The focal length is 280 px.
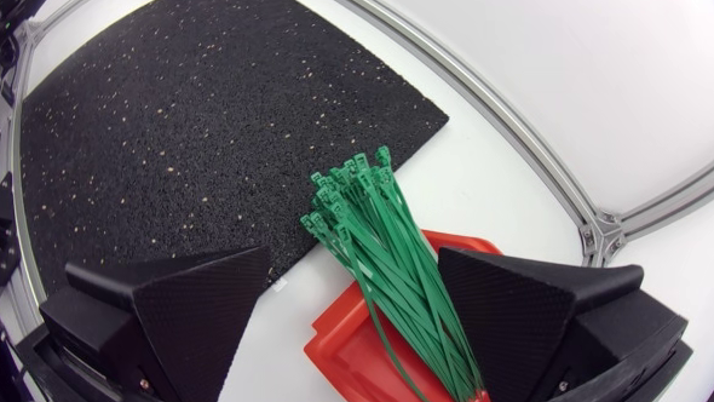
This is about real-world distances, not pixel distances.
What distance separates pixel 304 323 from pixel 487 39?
1.553 ft

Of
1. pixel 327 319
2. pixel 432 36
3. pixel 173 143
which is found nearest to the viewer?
pixel 327 319

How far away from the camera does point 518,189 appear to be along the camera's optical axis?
0.37 metres

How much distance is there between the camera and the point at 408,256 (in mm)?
213

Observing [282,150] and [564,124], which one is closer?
[282,150]

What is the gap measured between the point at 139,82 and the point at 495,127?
56.5 centimetres

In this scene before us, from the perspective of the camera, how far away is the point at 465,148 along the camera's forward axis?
0.37m

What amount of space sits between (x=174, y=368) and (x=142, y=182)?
0.28 metres

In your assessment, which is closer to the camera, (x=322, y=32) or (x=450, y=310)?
(x=450, y=310)

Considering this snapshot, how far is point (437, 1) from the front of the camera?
362mm

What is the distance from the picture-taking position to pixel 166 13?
1.081 feet

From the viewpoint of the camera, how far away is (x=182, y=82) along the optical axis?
0.29 meters

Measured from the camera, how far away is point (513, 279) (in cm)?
5.7

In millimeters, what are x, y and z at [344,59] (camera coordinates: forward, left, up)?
(365, 19, 205)

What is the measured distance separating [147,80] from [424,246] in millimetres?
414

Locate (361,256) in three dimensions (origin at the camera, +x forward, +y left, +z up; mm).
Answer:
(206, -3, -42)

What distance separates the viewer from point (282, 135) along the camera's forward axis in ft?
0.98

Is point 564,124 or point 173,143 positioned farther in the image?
point 564,124

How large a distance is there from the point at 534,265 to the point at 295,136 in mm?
285

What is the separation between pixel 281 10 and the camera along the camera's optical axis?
38.2cm

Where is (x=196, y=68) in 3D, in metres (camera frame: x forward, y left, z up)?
(0.305, 0.226, 0.181)

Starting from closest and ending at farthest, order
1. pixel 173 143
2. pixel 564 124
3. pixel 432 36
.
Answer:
pixel 173 143 < pixel 564 124 < pixel 432 36

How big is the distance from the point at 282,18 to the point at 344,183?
0.35 metres
